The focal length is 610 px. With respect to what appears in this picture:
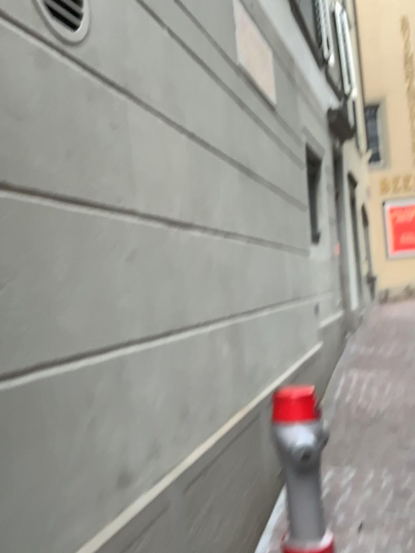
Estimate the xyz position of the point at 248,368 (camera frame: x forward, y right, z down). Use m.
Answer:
(3.25, 0.22, 0.49)

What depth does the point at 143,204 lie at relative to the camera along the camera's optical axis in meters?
2.14

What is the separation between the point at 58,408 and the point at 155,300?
713mm

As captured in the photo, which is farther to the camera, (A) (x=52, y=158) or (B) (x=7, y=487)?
(A) (x=52, y=158)

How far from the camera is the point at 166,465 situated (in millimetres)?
2059

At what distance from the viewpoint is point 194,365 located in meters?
2.46

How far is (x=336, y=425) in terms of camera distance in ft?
15.1

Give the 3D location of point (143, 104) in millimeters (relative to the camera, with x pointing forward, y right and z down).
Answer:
(2226, -231, -622)

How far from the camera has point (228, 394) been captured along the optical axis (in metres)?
2.87

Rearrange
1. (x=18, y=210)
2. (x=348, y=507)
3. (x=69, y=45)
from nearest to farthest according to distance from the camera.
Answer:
(x=18, y=210) → (x=69, y=45) → (x=348, y=507)

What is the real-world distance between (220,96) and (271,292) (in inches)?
51.6

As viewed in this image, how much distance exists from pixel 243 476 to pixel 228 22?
2.58 meters

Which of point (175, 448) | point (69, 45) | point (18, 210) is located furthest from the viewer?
point (175, 448)

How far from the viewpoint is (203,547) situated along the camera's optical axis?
2.25m

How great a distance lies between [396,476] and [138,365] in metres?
2.28

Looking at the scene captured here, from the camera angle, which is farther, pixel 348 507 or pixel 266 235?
pixel 266 235

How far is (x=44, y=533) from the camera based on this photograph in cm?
137

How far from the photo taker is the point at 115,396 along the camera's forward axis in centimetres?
177

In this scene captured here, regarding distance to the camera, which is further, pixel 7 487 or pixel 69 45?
pixel 69 45

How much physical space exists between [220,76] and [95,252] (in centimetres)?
192

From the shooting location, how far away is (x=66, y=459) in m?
1.49

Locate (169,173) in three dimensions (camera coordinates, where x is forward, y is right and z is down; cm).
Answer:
(241, -15, -41)

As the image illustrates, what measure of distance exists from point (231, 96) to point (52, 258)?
2307 millimetres
